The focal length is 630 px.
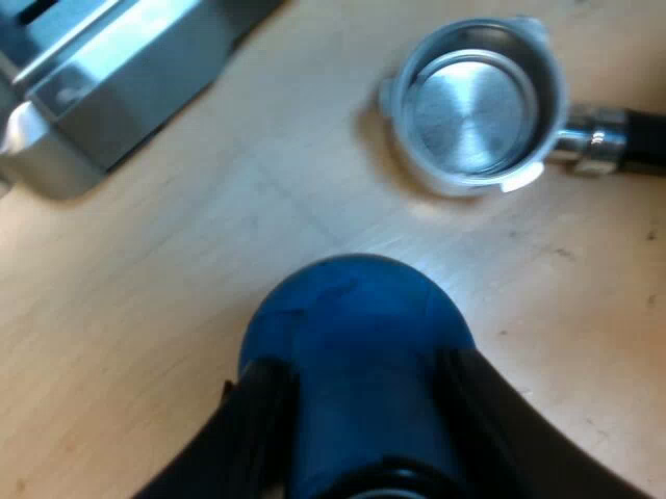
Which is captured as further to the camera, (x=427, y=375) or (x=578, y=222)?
(x=578, y=222)

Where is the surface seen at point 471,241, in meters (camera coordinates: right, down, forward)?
(0.054, -0.010, 0.263)

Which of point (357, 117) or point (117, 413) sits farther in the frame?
point (357, 117)

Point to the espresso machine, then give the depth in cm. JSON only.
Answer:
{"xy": [114, 83], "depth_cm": 20.4}

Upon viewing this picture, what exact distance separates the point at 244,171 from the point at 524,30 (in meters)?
0.120

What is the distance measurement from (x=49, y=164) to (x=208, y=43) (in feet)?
0.222

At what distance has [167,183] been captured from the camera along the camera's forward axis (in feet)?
0.837

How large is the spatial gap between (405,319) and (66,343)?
0.172 m

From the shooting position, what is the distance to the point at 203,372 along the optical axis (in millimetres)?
248

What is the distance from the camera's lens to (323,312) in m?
0.122

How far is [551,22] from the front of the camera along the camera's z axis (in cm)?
27.7

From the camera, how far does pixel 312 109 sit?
26.4 cm

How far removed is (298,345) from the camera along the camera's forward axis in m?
0.121

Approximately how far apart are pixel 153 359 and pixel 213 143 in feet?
0.294

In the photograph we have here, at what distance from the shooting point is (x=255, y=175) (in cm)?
25.8

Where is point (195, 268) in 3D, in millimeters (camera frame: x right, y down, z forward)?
(-58, 1, 252)

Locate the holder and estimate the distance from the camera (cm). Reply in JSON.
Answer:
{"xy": [474, 104], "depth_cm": 24.9}

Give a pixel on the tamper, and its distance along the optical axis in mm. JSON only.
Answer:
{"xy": [354, 312], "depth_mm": 120}

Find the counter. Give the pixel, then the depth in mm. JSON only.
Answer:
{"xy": [156, 312], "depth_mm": 249}

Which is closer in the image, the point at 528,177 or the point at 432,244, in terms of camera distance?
the point at 528,177

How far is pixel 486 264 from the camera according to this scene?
262 mm
